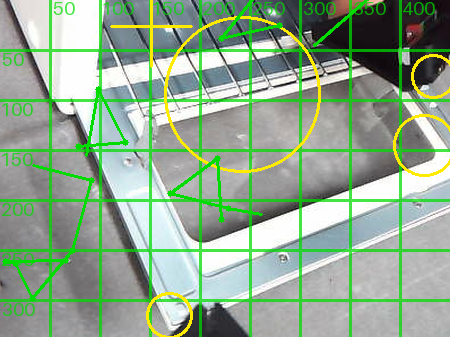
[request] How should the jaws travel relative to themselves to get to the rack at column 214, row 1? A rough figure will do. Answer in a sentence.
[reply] The fingertips will meet the rack at column 214, row 1 after a gripper-frame move of 0 inches to the right, 3 inches up and 15 inches forward.
